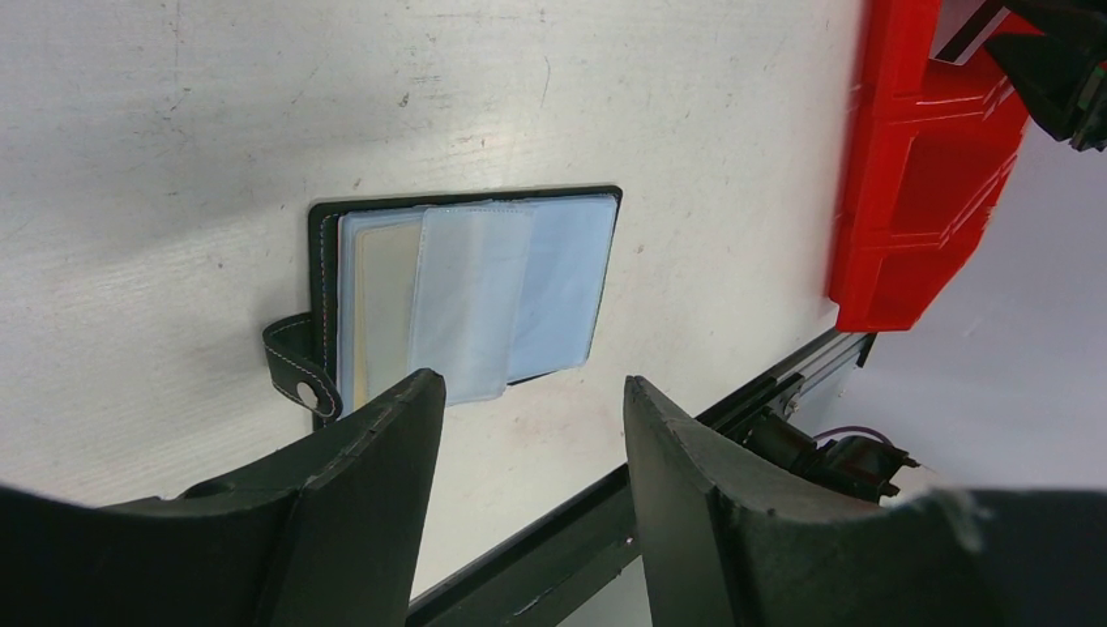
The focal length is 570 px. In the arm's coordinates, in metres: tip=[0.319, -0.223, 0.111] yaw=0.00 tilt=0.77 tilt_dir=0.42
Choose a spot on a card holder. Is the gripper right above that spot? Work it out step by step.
Card holder: at (302, 336)
Where the gripper would land: (371, 259)
Gap right in the image ≈ -0.029 m
Gap up in the image ≈ -0.025 m
Image right, in the arm's axes = (cos(yaw), sin(yaw)) = (cos(0.00), sin(0.00)) = (1.000, 0.000)
Image up, in the arm's axes = (-sin(yaw), cos(yaw)) = (0.000, 1.000)
Move = gap right * image right + gap up * image up = -0.029 * (1.000, 0.000) + (-0.025) * (0.000, 1.000) = (-0.029, -0.025) m
Goal = tip + move = (0.319, -0.223) + (-0.029, -0.025) = (0.290, -0.248) m
Distance to move = sqrt((-0.029)^2 + (-0.025)^2) = 0.038 m
Lined up (within 0.02 m)? 0.038 >= 0.02, so no
